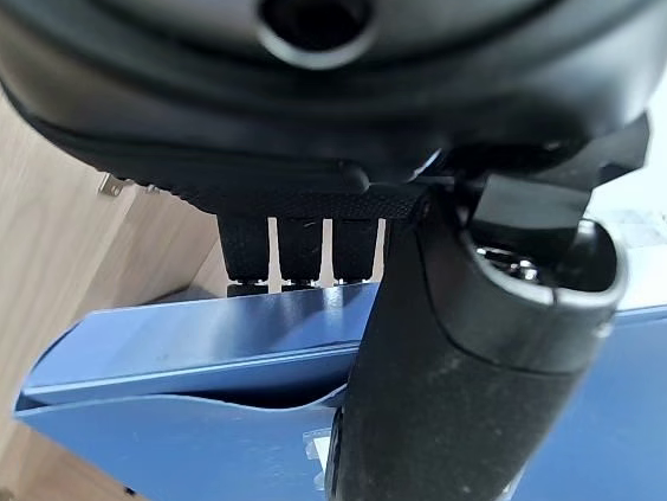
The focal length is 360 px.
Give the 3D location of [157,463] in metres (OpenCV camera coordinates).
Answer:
(-0.064, 0.077, 0.126)

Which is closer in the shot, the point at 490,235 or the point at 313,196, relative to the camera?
the point at 490,235

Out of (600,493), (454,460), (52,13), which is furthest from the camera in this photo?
(600,493)

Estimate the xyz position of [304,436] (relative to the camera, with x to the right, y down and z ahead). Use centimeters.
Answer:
(-1.0, 6.4, 11.9)

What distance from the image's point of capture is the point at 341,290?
123 millimetres

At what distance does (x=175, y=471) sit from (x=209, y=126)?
13.1cm

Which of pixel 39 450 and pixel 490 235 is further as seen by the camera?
pixel 39 450

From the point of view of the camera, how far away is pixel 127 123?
6.0cm

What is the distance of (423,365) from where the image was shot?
0.226ft

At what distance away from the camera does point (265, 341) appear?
0.110 meters

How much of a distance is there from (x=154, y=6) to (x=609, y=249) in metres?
0.079

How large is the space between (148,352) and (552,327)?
0.353ft

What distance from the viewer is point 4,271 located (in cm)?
28.7

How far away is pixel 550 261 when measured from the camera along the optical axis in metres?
0.061

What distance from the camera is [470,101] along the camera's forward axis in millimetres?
54

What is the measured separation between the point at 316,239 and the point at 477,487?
8.2cm

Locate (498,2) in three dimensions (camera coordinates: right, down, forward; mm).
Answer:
(21, -31, 47)

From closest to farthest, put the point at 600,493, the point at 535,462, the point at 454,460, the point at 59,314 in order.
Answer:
the point at 454,460 < the point at 535,462 < the point at 600,493 < the point at 59,314

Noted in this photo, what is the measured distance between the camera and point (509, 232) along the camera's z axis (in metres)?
0.062

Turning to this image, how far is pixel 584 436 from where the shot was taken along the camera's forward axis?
0.460 feet

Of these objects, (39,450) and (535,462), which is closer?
(535,462)

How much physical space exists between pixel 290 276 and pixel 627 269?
9.8 centimetres
